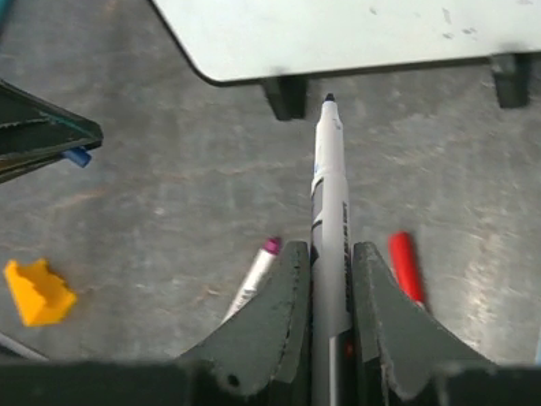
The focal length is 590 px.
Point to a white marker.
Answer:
(325, 186)
